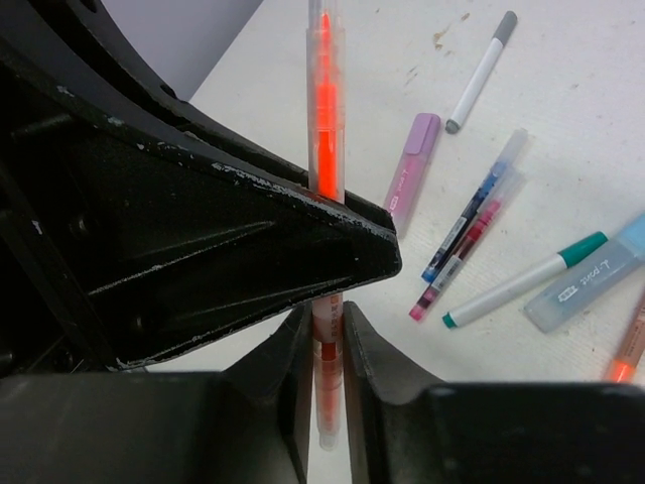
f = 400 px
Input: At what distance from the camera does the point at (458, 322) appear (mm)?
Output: 290 mm.
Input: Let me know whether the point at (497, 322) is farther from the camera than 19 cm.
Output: Yep.
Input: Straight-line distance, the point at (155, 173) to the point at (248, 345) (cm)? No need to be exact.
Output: 31 cm.
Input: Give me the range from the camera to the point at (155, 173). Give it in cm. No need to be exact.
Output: 9 cm.
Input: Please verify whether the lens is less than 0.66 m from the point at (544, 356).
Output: Yep.
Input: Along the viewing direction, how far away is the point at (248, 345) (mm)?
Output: 383 mm.
